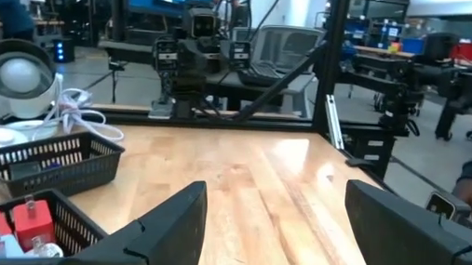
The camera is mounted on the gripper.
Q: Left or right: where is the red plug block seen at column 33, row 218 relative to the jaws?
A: left
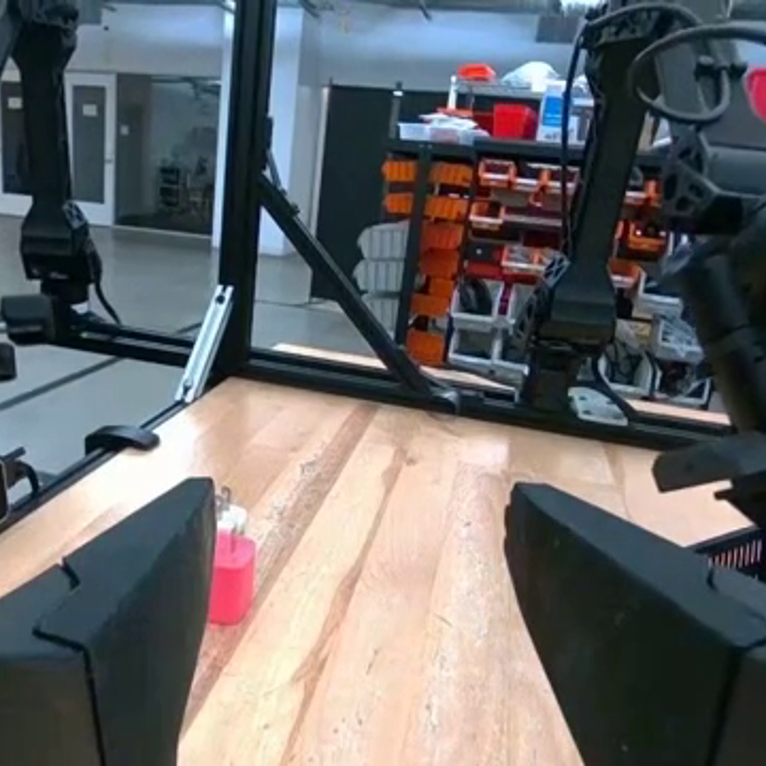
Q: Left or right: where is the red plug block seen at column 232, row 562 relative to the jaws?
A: left
